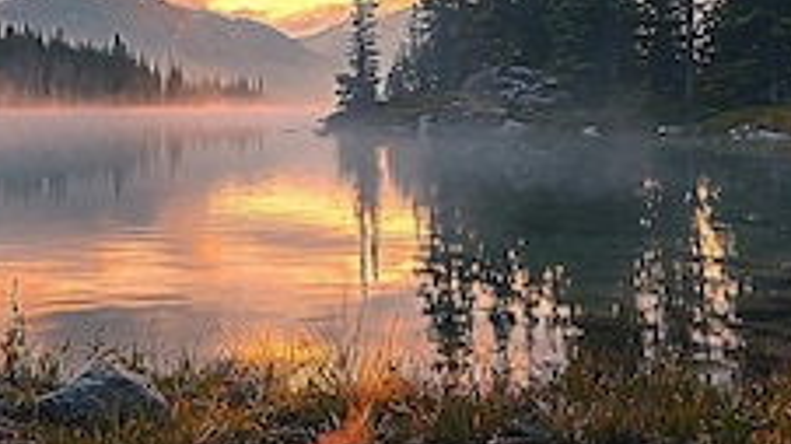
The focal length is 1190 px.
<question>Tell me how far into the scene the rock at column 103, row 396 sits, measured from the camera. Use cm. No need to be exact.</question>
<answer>248 centimeters</answer>
